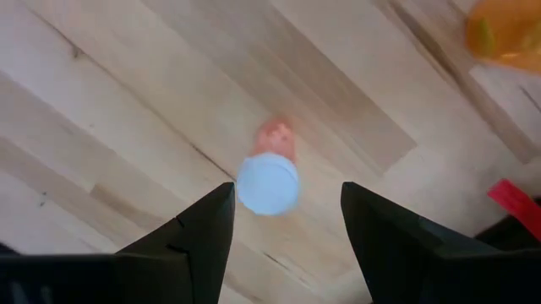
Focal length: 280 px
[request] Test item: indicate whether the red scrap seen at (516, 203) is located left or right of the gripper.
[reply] right
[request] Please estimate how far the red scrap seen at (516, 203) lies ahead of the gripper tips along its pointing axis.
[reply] 4.9 centimeters
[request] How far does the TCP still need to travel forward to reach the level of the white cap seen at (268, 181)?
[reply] 1.1 centimeters
